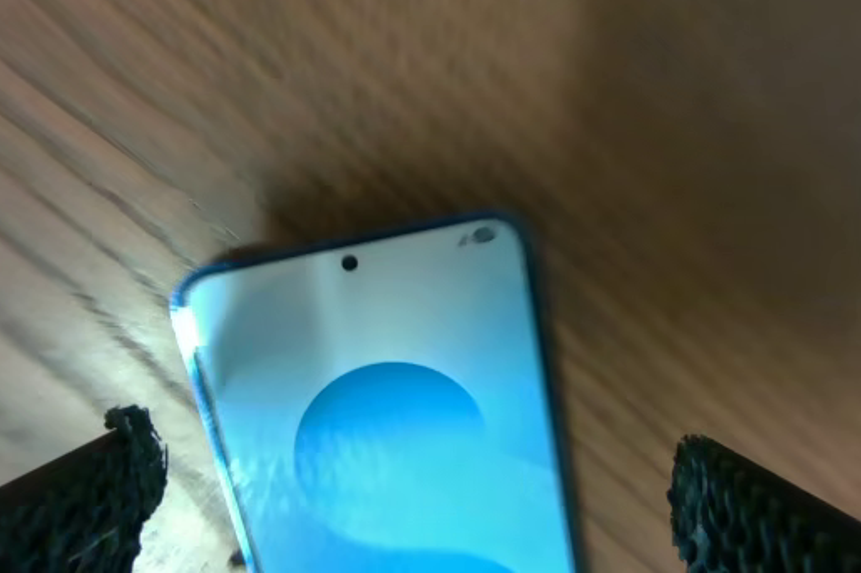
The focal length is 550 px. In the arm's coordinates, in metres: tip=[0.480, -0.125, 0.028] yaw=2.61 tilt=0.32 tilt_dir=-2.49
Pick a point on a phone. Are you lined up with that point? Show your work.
Phone: pixel (363, 341)
Spot straight below the gripper: (398, 406)
Offset right in the picture ~ -0.008 m
Offset up in the picture ~ 0.015 m
Picture right, in the arm's axes = (cos(yaw), sin(yaw)) = (cos(2.61), sin(2.61)) = (-0.862, 0.507)
Picture up, in the arm's axes = (-sin(yaw), cos(yaw)) = (-0.507, -0.862)
Move = offset right * picture right + offset up * picture up = -0.008 * (-0.862, 0.507) + 0.015 * (-0.507, -0.862) = (-0.001, -0.017) m
Target = tip + move = (0.480, -0.125) + (-0.001, -0.017) = (0.479, -0.142) m
Distance to move = sqrt((-0.001)**2 + (-0.017)**2) = 0.017 m
Lined up (within 0.02 m)? 0.017 < 0.02, so yes
